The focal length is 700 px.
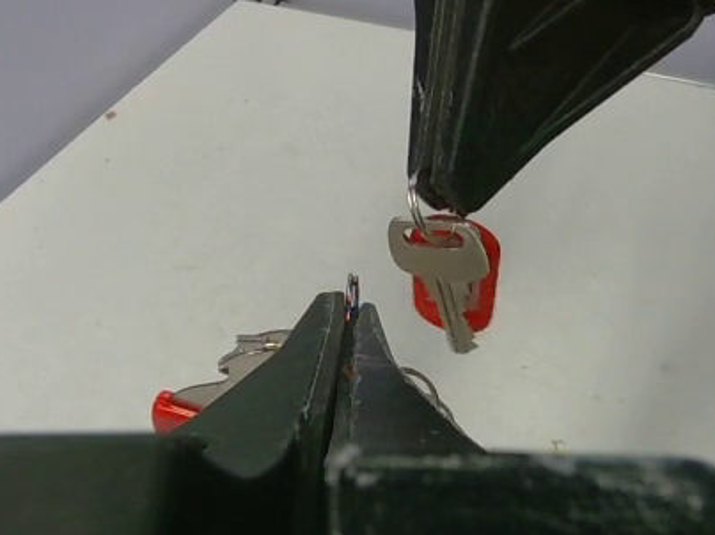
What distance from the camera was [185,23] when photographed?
892 millimetres

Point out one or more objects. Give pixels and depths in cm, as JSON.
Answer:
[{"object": "single silver key", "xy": [439, 266], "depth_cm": 17.4}]

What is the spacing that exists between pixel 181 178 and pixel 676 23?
1.978 feet

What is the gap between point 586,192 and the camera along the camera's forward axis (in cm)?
61.1

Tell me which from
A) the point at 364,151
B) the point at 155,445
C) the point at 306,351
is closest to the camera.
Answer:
the point at 155,445

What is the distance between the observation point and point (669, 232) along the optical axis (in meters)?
0.57

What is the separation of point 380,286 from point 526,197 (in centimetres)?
15.7

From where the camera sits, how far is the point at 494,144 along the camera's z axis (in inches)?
6.42

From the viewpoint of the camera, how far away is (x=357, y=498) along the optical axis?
0.03 m

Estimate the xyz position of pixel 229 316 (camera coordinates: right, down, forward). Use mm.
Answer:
(-106, 40, 585)

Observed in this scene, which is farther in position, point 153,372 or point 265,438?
point 153,372

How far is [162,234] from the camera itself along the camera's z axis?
2.173ft

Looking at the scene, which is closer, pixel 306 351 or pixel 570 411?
pixel 306 351

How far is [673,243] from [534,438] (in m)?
0.21

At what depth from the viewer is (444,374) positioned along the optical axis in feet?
1.70

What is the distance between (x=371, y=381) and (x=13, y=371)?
0.57m

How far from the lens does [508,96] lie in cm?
16.2

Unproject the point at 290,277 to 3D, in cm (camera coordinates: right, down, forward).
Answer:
(-5.8, 0.8, 60.2)
